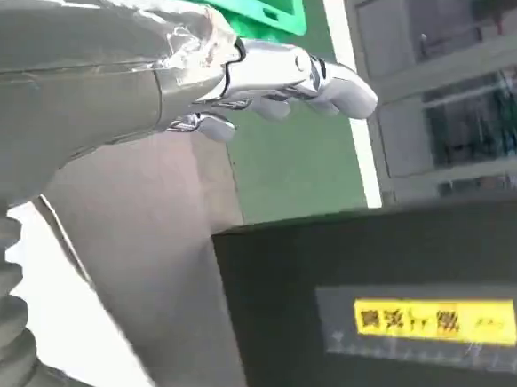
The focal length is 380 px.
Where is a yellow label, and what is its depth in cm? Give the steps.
Position in the image: (470, 321)
Edge pixels: (355, 322), (516, 323)
Size in the image = √((516 − 355)² + (323 − 322)²) = 161 px
Real size ≈ 9.2 cm
Depth = focal length × real size / size in the image = 380 × 9.2 / 161 = 21.7 cm
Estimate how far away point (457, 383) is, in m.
0.221
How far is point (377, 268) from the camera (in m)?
0.239
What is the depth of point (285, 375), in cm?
29.5
